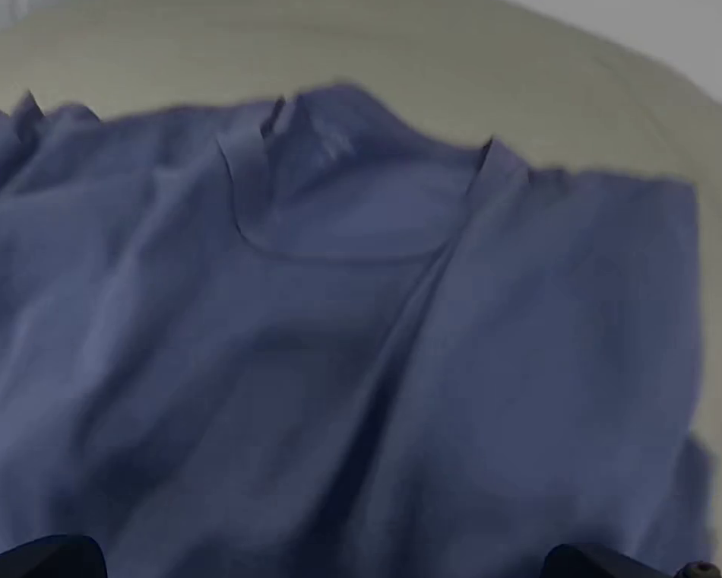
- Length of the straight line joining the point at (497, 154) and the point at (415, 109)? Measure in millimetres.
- 79 mm
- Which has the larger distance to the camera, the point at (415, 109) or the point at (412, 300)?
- the point at (415, 109)
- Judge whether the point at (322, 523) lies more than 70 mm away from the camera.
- yes
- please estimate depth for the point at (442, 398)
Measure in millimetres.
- 152 mm
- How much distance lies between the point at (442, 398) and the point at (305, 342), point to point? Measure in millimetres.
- 57 mm
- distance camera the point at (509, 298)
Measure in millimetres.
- 179 mm
